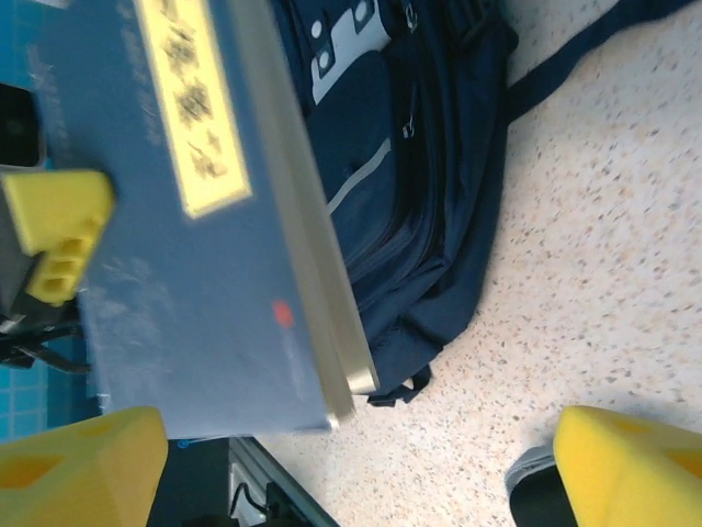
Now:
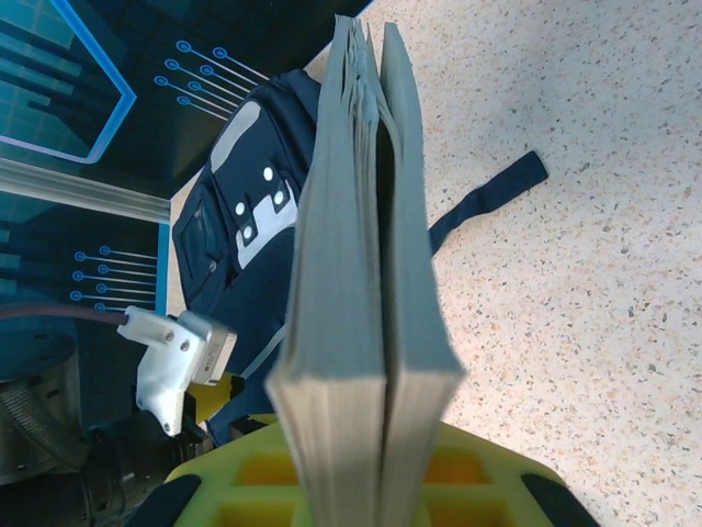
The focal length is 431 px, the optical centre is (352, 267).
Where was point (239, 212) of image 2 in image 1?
[316, 34]
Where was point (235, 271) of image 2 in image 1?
[309, 108]
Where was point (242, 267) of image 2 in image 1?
[317, 102]
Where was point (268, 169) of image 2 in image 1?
out of view
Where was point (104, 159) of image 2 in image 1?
out of view
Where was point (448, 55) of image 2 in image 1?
out of view
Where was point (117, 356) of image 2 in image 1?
hidden
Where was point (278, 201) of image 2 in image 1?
[359, 17]
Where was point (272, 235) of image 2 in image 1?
[351, 62]
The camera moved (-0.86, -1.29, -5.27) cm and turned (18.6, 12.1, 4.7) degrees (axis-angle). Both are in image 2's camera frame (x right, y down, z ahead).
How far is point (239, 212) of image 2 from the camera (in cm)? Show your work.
Match in image 1: (316, 34)
Lens distortion: small
With the camera's turn undone = (316, 34) rotated by (-18.6, -12.1, -4.7) degrees = (217, 194)
Disparity in x = 217 - 239 = -22 px
Pixels from centre = 217 - 352 = -135 px
Depth = (focal length * move right - pixels from centre * move ahead) / disparity = (431 * (-0.86) - (-135) * (-5.27)) / (-22) = (-370.66 - 711.45) / (-22) = -1082.11 / (-22) = 49.2 cm
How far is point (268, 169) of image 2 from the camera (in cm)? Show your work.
Match in image 1: out of view, so can't triangulate
Depth by eye ≈ 45.3 cm
